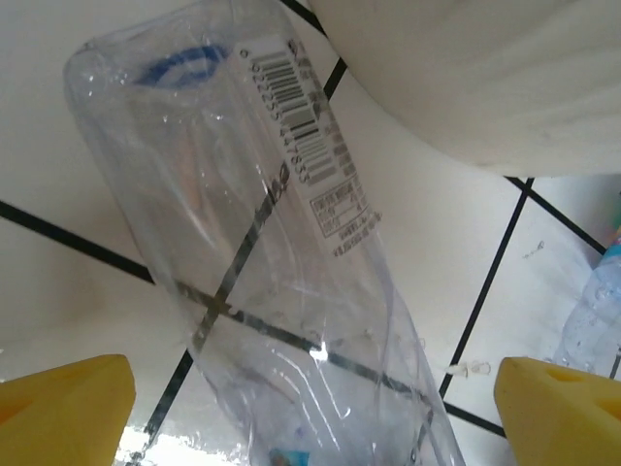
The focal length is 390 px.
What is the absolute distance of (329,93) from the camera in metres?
0.134

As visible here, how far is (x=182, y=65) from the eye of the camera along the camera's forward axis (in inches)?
4.57

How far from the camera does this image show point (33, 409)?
6.6cm

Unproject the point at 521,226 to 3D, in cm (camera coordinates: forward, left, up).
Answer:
(16.8, -9.4, 0.4)

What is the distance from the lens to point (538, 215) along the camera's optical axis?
17.2 centimetres

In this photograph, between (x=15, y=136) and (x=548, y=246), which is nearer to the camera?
(x=15, y=136)

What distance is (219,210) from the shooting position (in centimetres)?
12.2

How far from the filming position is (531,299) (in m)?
0.172

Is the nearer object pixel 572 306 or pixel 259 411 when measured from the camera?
pixel 259 411

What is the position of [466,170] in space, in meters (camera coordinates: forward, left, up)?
(0.156, -0.064, 0.026)

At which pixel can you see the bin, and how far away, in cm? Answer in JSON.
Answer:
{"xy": [485, 68], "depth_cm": 9.6}

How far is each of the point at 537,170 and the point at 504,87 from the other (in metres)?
0.056

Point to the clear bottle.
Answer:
(262, 243)

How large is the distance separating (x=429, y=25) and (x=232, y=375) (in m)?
0.117

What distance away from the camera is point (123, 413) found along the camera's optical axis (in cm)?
9.2

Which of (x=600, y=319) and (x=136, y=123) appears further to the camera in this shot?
(x=600, y=319)

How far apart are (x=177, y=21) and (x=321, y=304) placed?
0.332ft

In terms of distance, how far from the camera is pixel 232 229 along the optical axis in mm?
123

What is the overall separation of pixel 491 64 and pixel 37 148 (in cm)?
12.1
